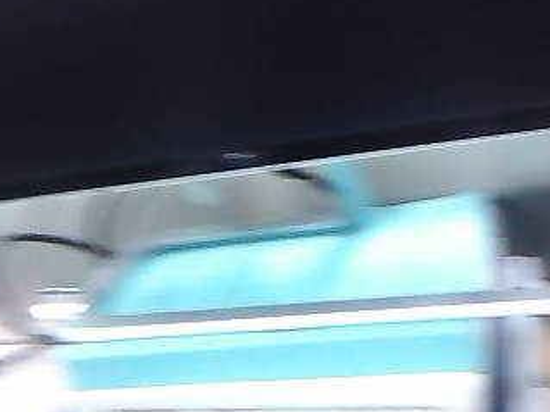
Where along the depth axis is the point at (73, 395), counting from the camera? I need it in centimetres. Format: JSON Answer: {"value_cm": 50.1}
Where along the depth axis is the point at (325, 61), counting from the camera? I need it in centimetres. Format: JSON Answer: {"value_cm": 44.6}
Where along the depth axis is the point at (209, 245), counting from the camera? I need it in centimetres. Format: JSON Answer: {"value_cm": 60.0}
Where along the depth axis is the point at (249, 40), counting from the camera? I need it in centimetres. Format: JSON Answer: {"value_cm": 44.9}
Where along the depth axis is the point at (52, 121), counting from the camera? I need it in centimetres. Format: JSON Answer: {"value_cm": 50.3}
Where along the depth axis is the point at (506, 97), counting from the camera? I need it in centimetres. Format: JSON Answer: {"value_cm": 43.3}
